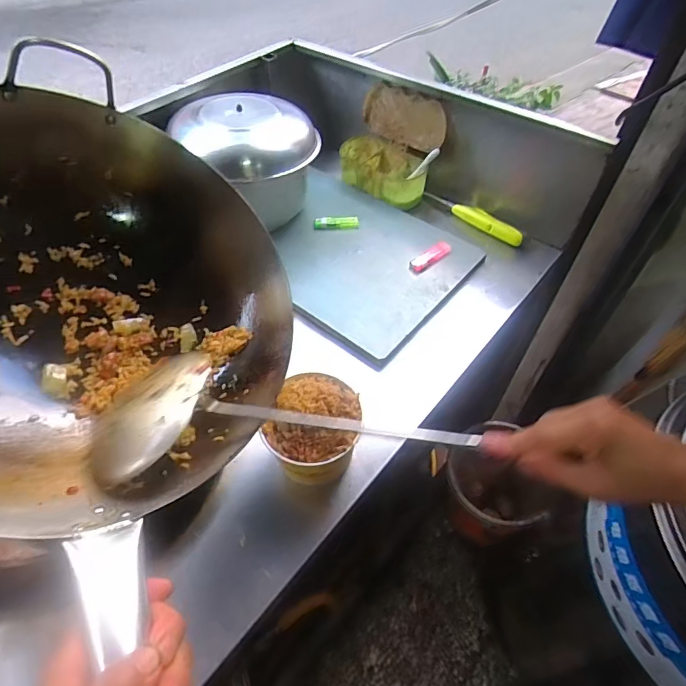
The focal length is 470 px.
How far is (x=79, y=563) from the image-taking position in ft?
0.942

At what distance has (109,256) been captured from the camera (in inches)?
18.44

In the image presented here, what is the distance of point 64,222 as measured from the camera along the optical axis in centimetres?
44.7

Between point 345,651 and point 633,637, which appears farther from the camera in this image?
point 345,651

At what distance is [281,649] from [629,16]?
2.252 metres

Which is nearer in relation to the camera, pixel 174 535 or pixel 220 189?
pixel 220 189

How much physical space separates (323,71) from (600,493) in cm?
82.8

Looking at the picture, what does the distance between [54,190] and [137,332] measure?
152 mm

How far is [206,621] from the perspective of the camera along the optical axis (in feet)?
1.537

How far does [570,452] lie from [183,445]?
0.311m

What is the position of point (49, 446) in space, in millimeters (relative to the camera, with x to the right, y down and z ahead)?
(-236, 83, 373)

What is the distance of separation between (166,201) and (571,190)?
1.939 ft

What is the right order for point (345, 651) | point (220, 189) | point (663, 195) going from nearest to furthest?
1. point (220, 189)
2. point (663, 195)
3. point (345, 651)

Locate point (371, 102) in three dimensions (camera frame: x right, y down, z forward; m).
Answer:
(0.052, -0.431, 0.830)

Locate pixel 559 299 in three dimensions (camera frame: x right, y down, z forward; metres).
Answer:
(0.423, -0.086, 0.914)

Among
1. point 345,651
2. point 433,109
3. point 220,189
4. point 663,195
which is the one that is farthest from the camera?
point 345,651

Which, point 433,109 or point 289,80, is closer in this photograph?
point 433,109

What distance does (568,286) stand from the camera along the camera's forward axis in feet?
2.887

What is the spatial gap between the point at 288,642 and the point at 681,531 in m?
0.881

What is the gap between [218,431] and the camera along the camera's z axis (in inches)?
15.84

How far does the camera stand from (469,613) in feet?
3.790

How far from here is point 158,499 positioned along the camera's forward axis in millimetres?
337

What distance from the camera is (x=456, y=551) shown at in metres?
1.207
